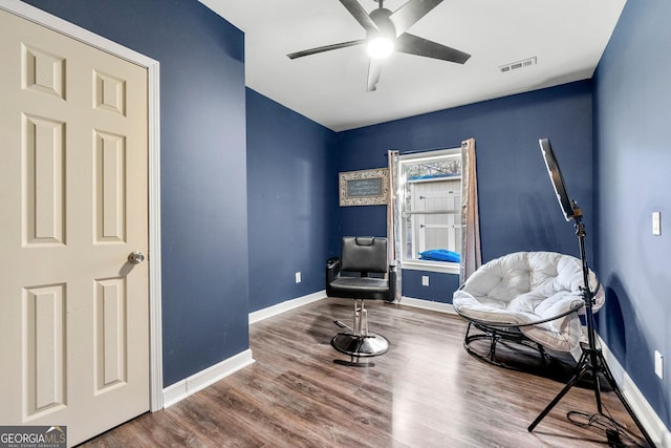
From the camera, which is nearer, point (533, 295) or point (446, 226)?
point (533, 295)

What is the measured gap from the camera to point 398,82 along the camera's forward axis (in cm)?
282

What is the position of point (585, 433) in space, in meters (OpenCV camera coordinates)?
(1.29, 1.09, 1.41)

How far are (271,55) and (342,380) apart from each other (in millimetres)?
2674

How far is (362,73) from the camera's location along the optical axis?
2.66 m

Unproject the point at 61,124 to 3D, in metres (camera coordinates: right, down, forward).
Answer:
(-1.28, -0.46, 1.27)

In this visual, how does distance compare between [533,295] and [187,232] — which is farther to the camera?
[533,295]

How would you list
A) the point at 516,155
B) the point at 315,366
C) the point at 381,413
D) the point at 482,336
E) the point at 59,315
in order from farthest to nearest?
1. the point at 516,155
2. the point at 482,336
3. the point at 315,366
4. the point at 381,413
5. the point at 59,315

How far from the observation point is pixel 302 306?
358cm

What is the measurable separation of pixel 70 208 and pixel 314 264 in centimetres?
287

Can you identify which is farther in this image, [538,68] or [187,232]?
[538,68]

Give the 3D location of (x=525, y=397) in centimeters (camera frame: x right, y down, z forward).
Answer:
(120, 109, 171)

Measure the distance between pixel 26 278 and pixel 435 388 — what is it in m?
2.26

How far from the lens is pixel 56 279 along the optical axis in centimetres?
125

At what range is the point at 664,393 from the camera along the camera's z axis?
1317 millimetres

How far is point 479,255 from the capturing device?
10.4 feet

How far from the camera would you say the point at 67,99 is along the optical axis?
50.3 inches

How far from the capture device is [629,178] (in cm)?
178

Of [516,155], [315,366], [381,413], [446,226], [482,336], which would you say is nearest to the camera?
[381,413]

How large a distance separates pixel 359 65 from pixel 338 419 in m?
2.74

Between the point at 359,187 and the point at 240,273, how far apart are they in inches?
97.5

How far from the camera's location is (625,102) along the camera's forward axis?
5.99 ft

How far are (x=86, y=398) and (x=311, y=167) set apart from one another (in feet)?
10.4
